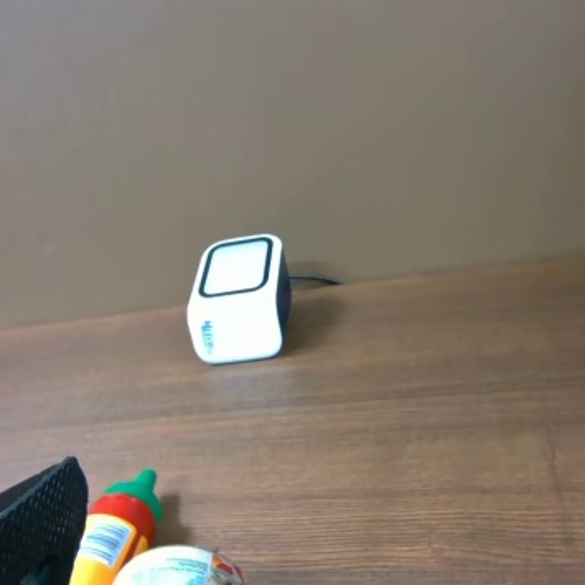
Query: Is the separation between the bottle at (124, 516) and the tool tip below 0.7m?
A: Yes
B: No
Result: A
